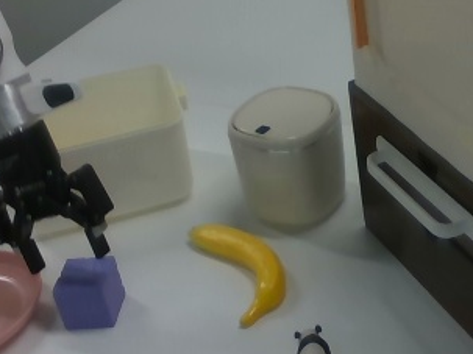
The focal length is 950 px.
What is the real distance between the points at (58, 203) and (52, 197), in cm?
1.1
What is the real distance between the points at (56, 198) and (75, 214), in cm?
2.7
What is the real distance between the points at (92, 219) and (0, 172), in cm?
11.0
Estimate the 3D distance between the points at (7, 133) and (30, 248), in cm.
15.3
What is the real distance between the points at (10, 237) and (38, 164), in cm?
11.8
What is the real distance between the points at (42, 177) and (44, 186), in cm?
1.1
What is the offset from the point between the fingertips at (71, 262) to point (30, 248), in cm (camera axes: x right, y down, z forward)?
-4.9, -1.5, 0.9
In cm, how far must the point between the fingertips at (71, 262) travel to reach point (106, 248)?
5.5
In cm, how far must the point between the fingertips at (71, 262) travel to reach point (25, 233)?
6.5
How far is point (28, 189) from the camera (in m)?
1.048
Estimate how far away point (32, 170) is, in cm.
101.8
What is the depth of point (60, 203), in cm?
103.9
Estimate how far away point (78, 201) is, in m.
1.057
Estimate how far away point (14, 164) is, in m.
1.013
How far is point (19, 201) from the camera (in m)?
1.048
